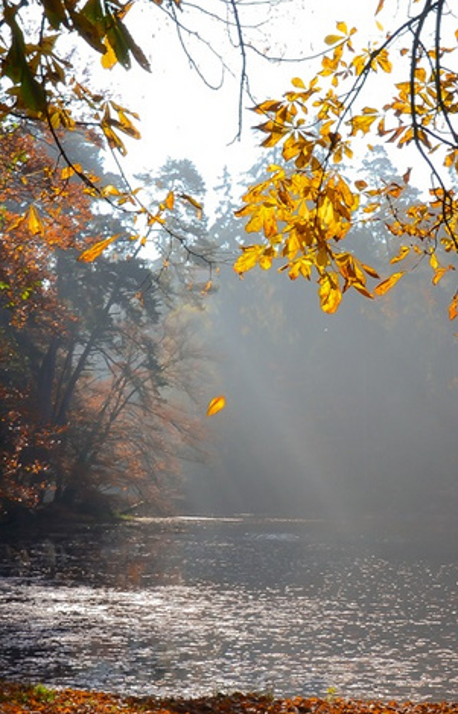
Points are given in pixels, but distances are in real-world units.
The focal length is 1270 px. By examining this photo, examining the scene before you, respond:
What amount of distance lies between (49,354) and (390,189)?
89.0 ft

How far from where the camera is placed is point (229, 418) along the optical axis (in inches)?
2607

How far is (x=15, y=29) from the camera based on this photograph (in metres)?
3.54

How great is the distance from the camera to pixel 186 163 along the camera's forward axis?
6064 cm

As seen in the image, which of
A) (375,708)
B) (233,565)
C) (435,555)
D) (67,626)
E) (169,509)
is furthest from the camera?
(169,509)

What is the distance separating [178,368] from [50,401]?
9141 millimetres

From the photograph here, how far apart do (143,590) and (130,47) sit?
18.3m

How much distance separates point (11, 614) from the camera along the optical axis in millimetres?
16779

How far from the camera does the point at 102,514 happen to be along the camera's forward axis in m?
33.6

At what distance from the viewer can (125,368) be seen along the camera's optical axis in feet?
111

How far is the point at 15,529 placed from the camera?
28.8 m

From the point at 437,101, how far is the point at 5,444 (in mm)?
20715

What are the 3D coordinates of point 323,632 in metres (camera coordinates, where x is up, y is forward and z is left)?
(-3.68, 17.18, -1.25)

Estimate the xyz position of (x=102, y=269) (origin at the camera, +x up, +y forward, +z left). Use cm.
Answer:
(236, 3409, 341)

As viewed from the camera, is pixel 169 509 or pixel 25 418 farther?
pixel 169 509

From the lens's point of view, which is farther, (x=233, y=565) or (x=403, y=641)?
(x=233, y=565)

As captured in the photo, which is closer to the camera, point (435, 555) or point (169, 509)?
point (435, 555)

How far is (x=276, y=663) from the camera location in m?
14.7

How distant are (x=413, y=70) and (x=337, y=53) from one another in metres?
0.40

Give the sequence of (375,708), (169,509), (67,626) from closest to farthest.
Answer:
(375,708) < (67,626) < (169,509)

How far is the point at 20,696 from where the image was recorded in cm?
986

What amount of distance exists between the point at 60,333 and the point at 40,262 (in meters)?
7.25

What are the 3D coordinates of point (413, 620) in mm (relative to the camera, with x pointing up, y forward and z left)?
(-3823, 18748, -2655)
